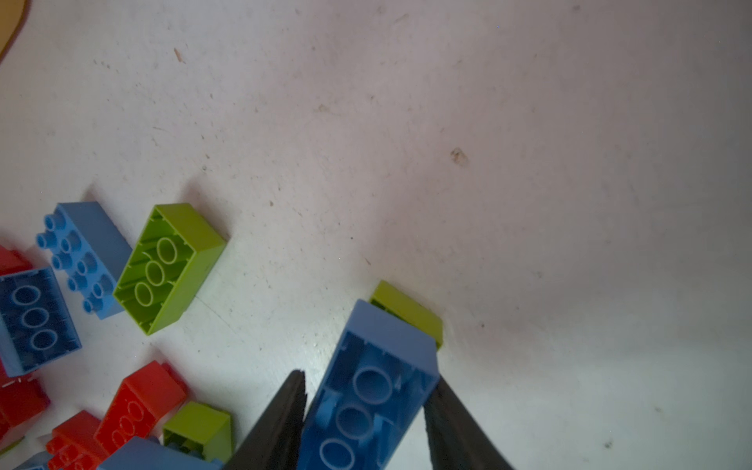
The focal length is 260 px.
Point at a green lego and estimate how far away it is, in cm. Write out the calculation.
Pixel: (199, 429)
Edge pixels: (169, 420), (232, 442)
Size in the image = √((232 - 169)² + (442 - 420)²) = 67 px
Physical size ≈ 3.8 cm
Depth = focal length × physical size / size in the image = 260 × 3.8 / 67 = 14.7 cm
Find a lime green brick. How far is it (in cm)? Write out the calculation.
Pixel: (178, 248)
Edge pixels: (133, 318), (198, 213)
Size in the image = √((198 - 133)² + (318 - 213)²) = 123 px
Physical size ≈ 6.9 cm
Depth = focal length × physical size / size in the image = 260 × 6.9 / 123 = 14.6 cm
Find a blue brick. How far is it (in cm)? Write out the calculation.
Pixel: (380, 380)
Edge pixels: (322, 381), (411, 422)
Size in the image = √((411 - 322)² + (422 - 381)²) = 98 px
Physical size ≈ 2.9 cm
Depth = focal length × physical size / size in the image = 260 × 2.9 / 98 = 7.7 cm
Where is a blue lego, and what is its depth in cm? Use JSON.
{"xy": [90, 248], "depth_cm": 15.7}
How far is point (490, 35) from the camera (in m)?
0.098
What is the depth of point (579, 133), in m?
0.095
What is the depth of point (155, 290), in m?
0.144
